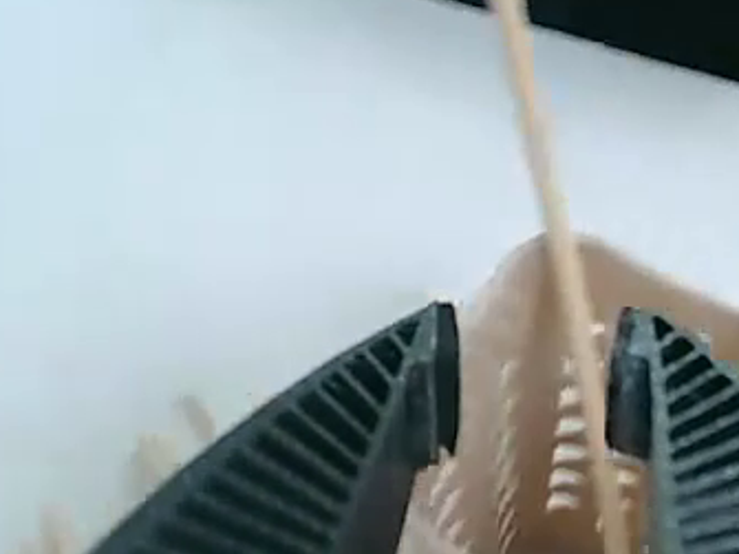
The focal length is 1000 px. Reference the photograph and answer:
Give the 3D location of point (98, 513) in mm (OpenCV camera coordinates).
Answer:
(-90, 78, 361)

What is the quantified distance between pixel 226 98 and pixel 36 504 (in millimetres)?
200

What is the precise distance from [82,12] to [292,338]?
0.767 ft

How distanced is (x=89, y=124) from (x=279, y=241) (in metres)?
0.117

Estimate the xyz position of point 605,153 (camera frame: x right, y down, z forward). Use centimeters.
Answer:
(10.5, -5.5, 43.8)

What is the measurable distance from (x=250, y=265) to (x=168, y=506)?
1.057 feet

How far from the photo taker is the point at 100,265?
425 mm

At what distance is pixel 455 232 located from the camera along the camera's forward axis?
0.418 meters

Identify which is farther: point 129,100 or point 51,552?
point 129,100

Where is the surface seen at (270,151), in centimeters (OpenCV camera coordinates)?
(-4.5, -5.7, 45.4)

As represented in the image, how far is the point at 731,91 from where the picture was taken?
455 mm

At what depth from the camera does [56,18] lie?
20.47 inches

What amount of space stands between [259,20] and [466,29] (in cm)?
10.6

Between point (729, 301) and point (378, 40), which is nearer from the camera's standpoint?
point (729, 301)

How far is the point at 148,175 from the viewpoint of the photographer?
17.82 inches

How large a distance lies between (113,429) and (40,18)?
0.244 metres

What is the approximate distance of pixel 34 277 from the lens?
1.394 ft

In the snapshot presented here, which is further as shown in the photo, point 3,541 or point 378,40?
point 378,40

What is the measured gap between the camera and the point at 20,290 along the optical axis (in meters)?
0.422

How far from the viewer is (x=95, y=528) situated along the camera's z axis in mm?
358

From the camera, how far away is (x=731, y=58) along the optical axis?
64.9cm
